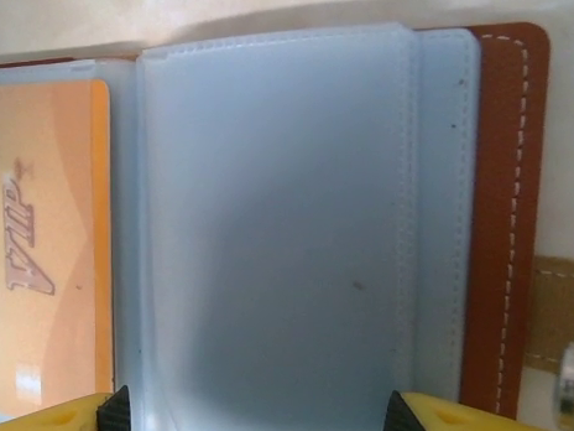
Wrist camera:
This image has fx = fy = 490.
Prompt: Camera distance of the spot at pixel (539, 280)? Answer in a sentence.
Response: The spot at pixel (539, 280) sits 9.3cm from the camera.

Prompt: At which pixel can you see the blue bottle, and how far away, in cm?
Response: There isn't a blue bottle in this view.

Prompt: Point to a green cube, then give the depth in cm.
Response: I can't answer that: there isn't a green cube in the photo.

Prompt: Point to the card holder, then give the depth in cm.
Response: (507, 178), 9.2cm

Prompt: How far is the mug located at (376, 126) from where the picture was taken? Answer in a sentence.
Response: No mug in view, so I can't say.

Prompt: depth of the spot at pixel (434, 414)
Answer in a sentence.
Response: The spot at pixel (434, 414) has a depth from the camera of 8.0cm.

